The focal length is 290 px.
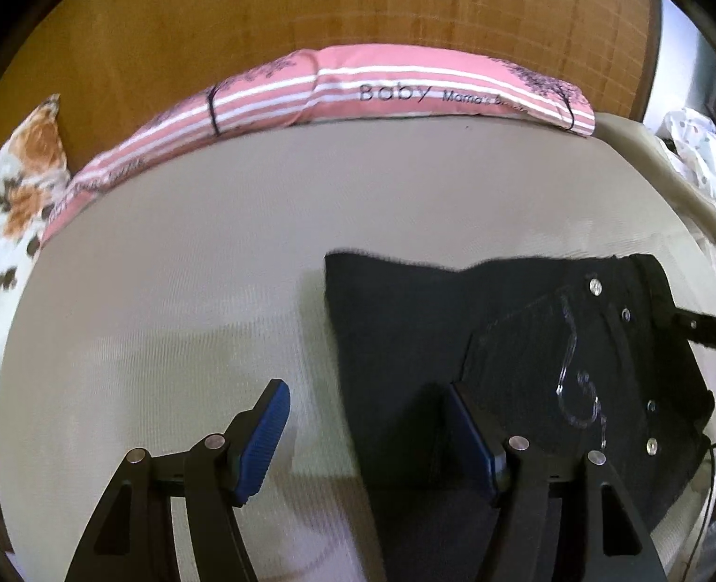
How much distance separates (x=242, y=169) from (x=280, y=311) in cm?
19.6

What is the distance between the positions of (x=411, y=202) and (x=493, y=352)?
15.2 cm

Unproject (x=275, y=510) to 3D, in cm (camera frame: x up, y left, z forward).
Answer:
(-11.4, 4.4, 11.5)

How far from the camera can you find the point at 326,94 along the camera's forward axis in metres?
0.30

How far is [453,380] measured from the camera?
123mm

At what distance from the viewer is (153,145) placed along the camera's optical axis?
28.7 cm

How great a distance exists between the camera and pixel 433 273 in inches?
5.99

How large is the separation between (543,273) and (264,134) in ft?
1.16

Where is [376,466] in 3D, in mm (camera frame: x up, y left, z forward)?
(-74, -7, 106)

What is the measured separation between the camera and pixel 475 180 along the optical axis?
259mm

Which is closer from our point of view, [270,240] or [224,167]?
[270,240]

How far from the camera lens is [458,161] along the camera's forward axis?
11.05 inches

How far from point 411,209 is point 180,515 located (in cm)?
27.9

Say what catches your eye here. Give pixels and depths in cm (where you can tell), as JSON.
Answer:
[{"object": "floral cushion", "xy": [20, 187]}, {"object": "beige bed cover", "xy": [222, 234], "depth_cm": 22.3}, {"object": "wooden headboard", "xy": [316, 29]}, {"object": "pink striped pillow", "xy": [364, 94], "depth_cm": 30.8}]

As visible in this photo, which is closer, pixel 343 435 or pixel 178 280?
pixel 343 435

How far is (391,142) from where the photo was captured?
0.995 feet

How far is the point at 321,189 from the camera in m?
0.25

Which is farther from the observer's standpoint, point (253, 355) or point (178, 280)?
point (178, 280)
